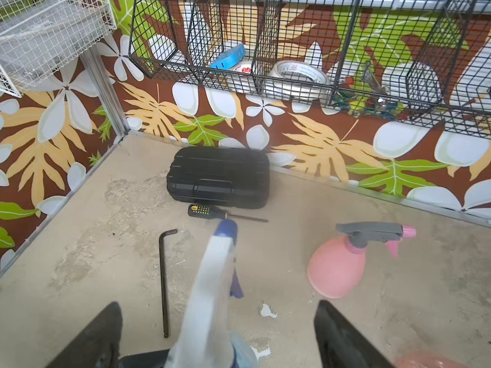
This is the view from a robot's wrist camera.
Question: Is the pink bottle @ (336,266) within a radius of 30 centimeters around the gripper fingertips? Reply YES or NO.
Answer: NO

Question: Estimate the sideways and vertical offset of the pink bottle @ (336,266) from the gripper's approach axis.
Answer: right by 19.7 centimeters and down by 20.7 centimeters

